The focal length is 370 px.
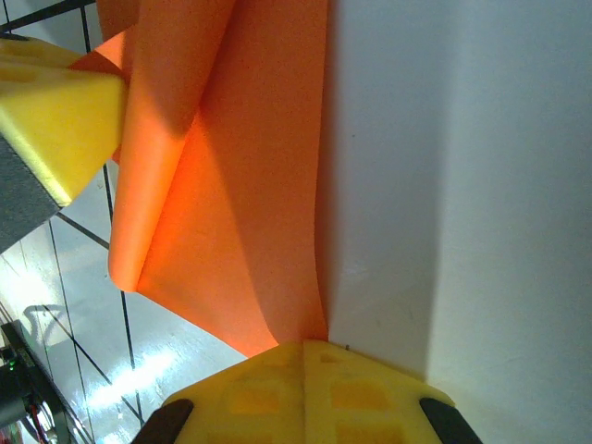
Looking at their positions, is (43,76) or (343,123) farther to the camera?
(43,76)

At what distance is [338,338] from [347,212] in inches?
1.22

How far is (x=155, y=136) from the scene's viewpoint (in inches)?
3.68

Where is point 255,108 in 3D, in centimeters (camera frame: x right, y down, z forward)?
(-0.9, -2.7, 8.3)

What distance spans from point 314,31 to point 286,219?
40 millimetres

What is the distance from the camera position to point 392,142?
6.6 centimetres

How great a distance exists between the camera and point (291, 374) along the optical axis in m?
0.072

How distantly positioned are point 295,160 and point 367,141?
0.058 feet

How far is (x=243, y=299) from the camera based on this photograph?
106 millimetres

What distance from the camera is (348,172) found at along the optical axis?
0.073 m

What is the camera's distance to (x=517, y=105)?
52 millimetres

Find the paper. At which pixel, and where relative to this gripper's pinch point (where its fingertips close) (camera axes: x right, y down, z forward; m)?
(251, 232), offset (-0.014, -0.033, 0.003)

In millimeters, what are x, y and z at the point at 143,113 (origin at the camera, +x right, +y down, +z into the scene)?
(-38, -28, 90)

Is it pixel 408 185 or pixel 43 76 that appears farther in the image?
pixel 43 76

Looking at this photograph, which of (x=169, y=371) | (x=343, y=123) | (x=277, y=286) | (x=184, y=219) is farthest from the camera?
(x=169, y=371)

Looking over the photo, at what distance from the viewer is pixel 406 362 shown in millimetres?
75

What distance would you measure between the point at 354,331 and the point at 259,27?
6.9 cm

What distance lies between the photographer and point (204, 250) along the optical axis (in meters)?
0.113
